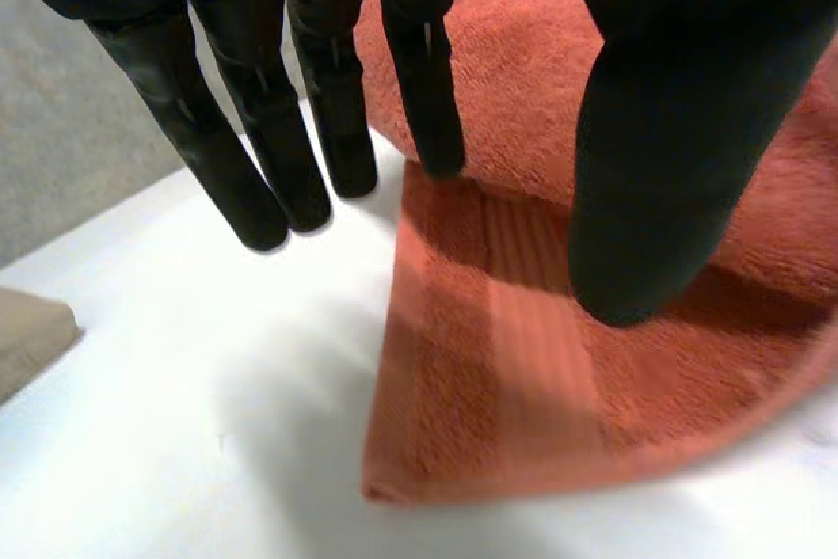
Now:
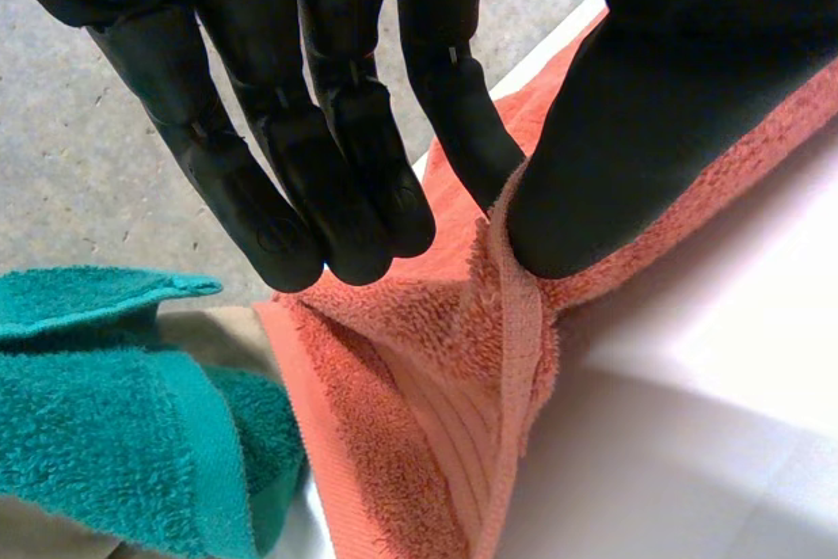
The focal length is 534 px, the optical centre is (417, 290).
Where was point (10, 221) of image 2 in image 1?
out of view
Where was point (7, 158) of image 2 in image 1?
out of view
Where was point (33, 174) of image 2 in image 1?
out of view
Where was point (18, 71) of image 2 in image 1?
out of view
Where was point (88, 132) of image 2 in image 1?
out of view
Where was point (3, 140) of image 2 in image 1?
out of view
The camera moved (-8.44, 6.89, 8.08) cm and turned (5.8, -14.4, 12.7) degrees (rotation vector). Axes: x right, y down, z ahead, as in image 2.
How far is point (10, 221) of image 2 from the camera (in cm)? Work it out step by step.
Match in image 1: out of view, so can't triangulate
Depth ≈ 49.6 cm
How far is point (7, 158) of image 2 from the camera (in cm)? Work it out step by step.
Match in image 1: out of view, so can't triangulate
Depth ≈ 49.0 cm
